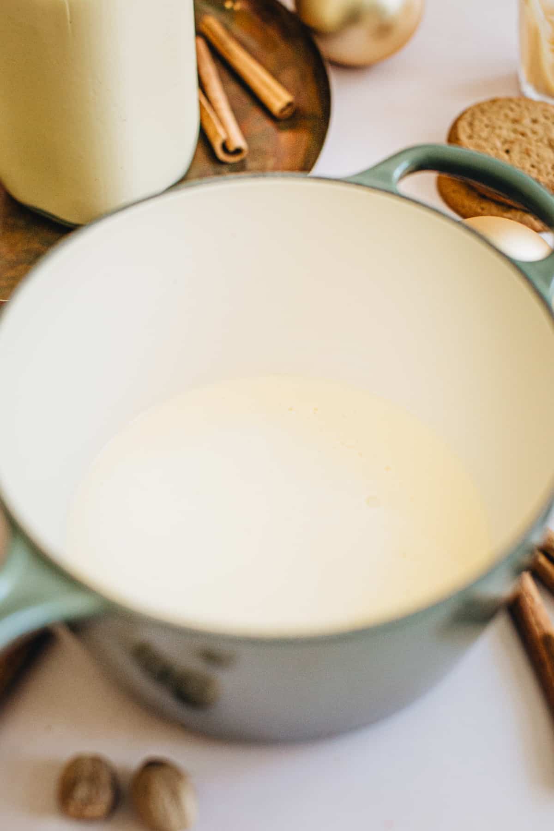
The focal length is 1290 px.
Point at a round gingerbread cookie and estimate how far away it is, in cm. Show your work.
Position in the image: (481, 203)
Opposite edges: (437, 186), (547, 228)
Span in the image = sqrt((547 - 437)^2 + (228 - 186)^2) = 118 px
Actual span: about 5.5 cm
Distance from the camera = focal length * actual span / span in the image = 1290 * 5.5 / 118 = 60.1 cm
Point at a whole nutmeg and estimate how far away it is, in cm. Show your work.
Position in the image: (88, 788)
Opposite edges: (86, 818), (91, 756)
Span in the image = sqrt((91 - 86)^2 + (818 - 756)^2) = 62 px
Actual span: about 2.1 cm
Distance from the camera = focal length * actual span / span in the image = 1290 * 2.1 / 62 = 43.7 cm
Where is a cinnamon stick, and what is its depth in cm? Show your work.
Position in the image: (221, 110)
Opposite edges: (198, 37), (234, 161)
Span in the image = sqrt((234 - 198)^2 + (161 - 37)^2) = 129 px
Actual span: about 6.2 cm
Distance from the camera = focal length * actual span / span in the image = 1290 * 6.2 / 129 = 62.0 cm
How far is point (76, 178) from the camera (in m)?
0.545
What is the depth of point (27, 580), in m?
0.378
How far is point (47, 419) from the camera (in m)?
0.481
